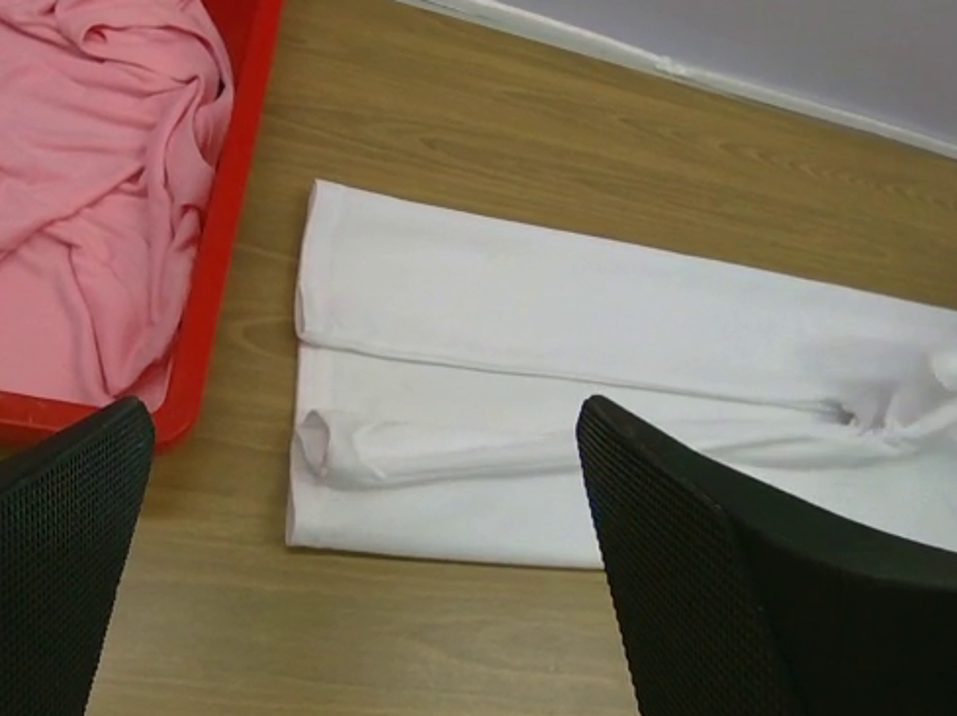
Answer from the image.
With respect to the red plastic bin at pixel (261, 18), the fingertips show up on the right side of the frame.
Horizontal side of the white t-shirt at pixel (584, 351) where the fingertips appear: left
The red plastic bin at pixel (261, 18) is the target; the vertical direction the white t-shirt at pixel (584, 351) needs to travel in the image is up.
